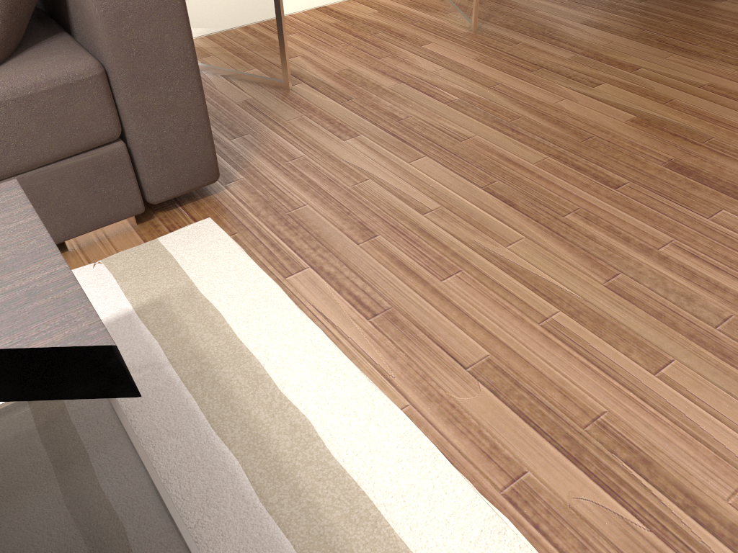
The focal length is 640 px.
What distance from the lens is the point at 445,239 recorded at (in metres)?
1.96

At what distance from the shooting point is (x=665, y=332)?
1.64m

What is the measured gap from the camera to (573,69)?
9.62 ft

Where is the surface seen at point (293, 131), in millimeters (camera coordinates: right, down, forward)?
(-299, -576, 2535)

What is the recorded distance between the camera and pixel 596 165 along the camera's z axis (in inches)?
89.4

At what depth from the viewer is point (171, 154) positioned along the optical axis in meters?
1.98

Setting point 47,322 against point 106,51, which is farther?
point 106,51

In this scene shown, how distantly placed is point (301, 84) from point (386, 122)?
0.54 m

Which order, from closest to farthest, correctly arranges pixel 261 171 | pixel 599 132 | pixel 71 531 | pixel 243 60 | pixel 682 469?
pixel 71 531 < pixel 682 469 < pixel 261 171 < pixel 599 132 < pixel 243 60

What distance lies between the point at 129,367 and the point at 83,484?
570mm

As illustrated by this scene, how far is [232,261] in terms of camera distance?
1.89m

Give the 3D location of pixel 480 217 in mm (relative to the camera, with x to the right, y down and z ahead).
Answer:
(357, -191, 2048)

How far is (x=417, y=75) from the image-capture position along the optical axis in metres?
2.92

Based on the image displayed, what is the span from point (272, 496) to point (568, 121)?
1912mm

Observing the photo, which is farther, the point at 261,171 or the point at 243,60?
the point at 243,60

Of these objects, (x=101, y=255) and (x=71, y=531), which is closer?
(x=71, y=531)

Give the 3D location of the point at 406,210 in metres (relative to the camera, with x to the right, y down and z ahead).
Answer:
(0.12, -0.22, 2.09)

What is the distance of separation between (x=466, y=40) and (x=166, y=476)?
2.66 m

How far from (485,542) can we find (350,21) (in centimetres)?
300

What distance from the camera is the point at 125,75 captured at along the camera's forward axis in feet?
5.82

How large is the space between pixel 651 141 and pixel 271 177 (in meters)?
1.42

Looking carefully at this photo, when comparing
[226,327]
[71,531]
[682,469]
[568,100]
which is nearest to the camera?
[71,531]

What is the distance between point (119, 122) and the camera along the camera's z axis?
72.5 inches
